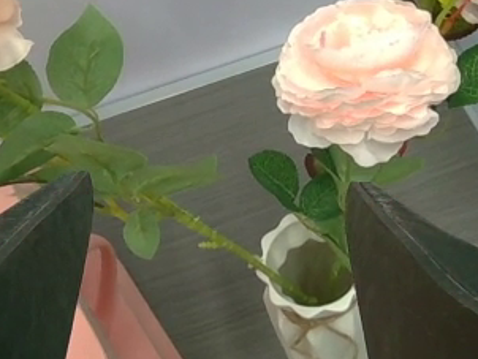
For the vase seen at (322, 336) to reach the big pink bloom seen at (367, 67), which vertical direction in the image does it need to move? Up
Does the width of the big pink bloom exceed 6 inches? Write 1 for yes and 0 for no. 0
depth check: moving the vase to the big pink bloom, does it go closer to the camera or farther from it? Closer
Must the vase go left or right to be in the horizontal centre of the picture? Left
